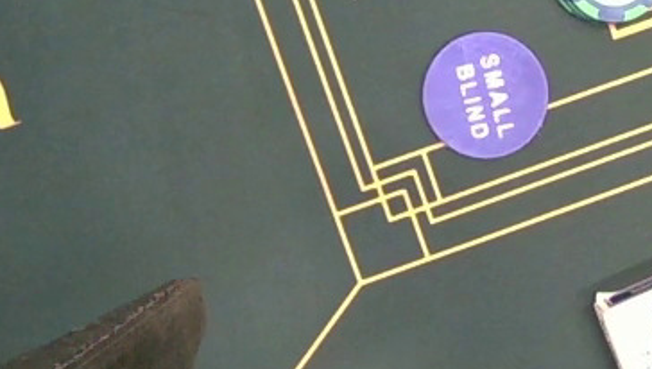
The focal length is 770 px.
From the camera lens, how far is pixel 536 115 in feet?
0.92

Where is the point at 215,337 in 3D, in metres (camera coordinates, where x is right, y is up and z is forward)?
(-0.040, -0.058, 0.305)

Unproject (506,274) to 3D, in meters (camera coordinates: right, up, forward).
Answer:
(0.070, -0.035, 0.291)

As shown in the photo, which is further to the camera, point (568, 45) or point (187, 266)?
point (187, 266)

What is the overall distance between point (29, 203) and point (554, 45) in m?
0.20

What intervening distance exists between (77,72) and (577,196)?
191mm

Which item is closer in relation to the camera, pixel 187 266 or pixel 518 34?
pixel 518 34

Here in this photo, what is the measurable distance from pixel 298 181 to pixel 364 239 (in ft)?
0.11

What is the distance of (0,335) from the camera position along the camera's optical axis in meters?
0.31

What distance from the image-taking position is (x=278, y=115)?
29.4cm

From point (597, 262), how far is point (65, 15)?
21.8cm

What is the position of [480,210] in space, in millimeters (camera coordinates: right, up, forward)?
(60, -10, 290)

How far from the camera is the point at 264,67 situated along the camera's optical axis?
0.961 ft

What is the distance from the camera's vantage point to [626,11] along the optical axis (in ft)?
0.88

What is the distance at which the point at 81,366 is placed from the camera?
0.11m

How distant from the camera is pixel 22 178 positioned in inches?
12.05

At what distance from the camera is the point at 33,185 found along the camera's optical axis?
0.31 meters

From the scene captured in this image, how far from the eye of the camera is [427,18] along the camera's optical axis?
11.22 inches

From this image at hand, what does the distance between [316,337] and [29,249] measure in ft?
0.36

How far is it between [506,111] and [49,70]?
0.17m
